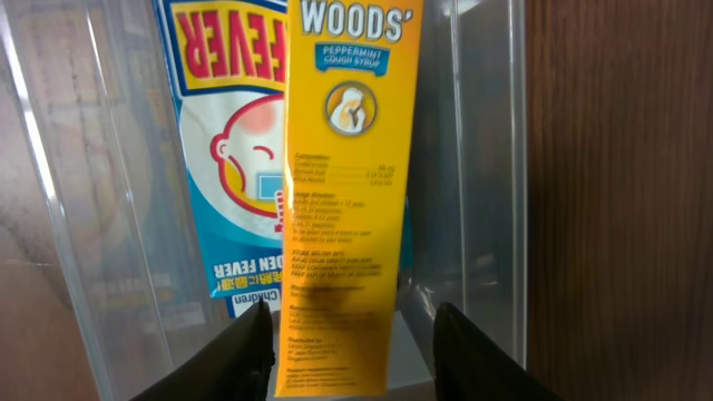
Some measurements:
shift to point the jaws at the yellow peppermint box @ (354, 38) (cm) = 0 right and 7 up
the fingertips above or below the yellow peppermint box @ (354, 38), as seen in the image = below
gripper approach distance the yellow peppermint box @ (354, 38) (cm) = 4
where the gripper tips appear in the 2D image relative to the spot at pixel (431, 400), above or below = above
